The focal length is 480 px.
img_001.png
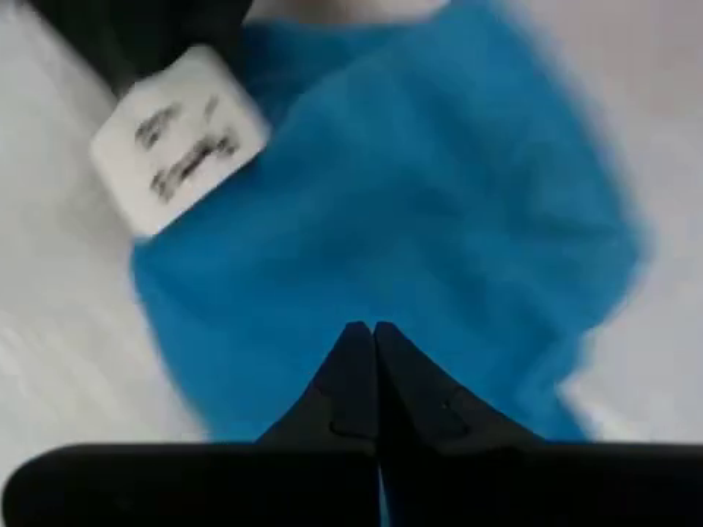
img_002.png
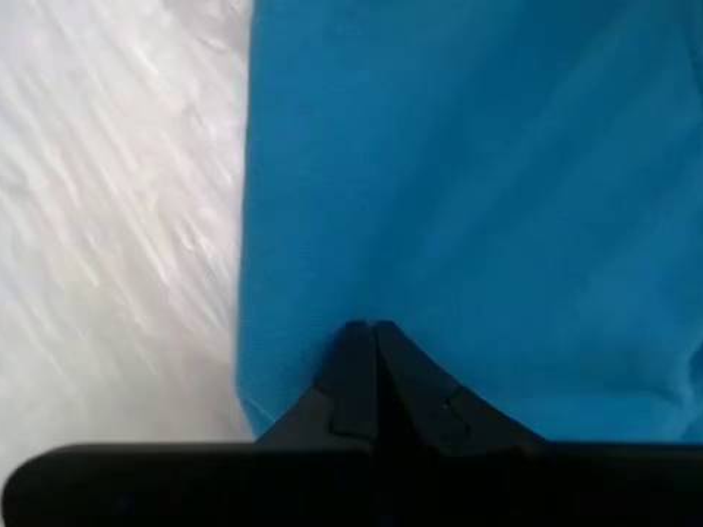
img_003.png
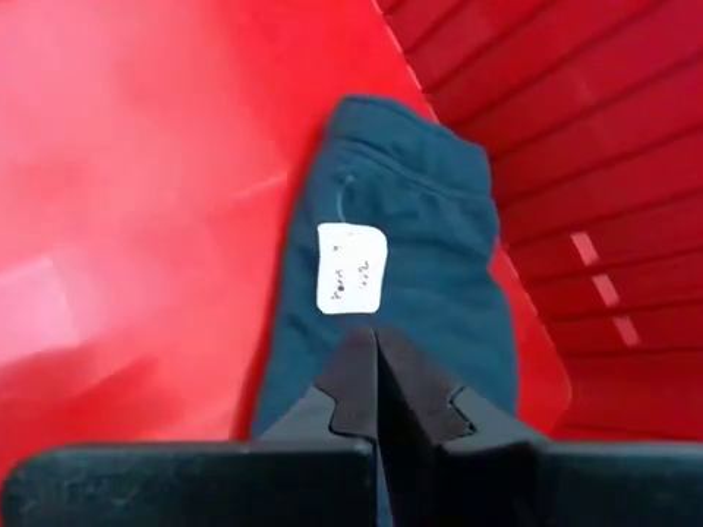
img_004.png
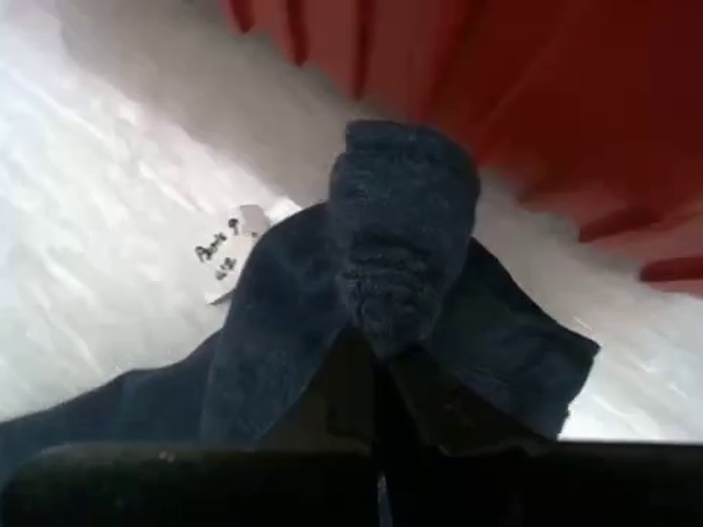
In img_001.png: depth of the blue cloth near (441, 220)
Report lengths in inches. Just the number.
7.3
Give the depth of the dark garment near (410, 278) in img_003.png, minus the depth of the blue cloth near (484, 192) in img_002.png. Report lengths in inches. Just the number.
6.8
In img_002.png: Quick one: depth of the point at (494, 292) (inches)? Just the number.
4.7
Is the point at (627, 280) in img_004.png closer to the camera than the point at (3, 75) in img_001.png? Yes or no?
No
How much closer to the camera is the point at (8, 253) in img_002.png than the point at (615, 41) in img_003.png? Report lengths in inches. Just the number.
4.9
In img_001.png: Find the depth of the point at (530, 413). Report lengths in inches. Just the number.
6.7
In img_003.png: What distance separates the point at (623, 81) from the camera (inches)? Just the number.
9.6
